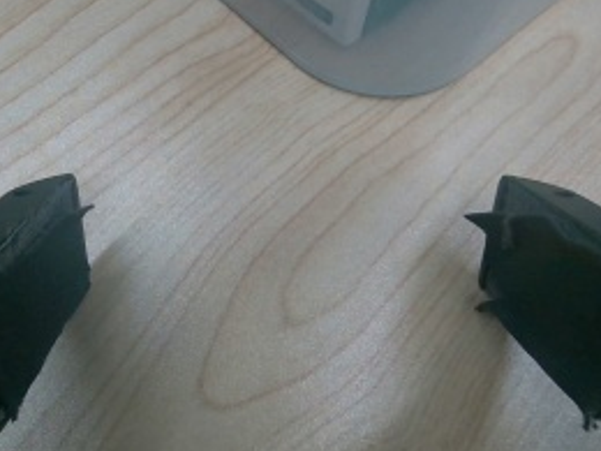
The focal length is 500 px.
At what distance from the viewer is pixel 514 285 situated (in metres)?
0.089

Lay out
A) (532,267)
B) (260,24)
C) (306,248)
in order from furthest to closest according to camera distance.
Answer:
(260,24)
(306,248)
(532,267)

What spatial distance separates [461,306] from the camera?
0.345 feet

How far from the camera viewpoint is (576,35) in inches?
5.50

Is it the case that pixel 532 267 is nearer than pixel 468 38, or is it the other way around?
pixel 532 267

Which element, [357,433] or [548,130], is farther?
[548,130]

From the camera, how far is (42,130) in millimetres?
109

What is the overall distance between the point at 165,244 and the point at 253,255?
0.061 ft

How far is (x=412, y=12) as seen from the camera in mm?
137

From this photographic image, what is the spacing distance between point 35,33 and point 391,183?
0.315 feet

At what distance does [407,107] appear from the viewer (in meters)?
0.124

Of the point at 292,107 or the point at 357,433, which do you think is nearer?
the point at 357,433

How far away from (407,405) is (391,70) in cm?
7.9

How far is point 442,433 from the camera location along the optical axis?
9.5 cm

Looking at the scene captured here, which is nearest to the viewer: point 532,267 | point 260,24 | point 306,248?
point 532,267

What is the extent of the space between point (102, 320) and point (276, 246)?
38 millimetres

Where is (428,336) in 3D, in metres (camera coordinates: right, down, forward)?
(0.025, 0.022, 0.102)

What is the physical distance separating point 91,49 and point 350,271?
83 mm

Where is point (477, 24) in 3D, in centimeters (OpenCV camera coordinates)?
(4.7, -5.4, 13.7)

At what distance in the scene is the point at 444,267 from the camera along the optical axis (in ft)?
0.355

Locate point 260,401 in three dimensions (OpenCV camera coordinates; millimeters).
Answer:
(-8, 33, 93)

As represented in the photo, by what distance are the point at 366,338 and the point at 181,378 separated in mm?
36

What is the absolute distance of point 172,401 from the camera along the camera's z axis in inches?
3.57
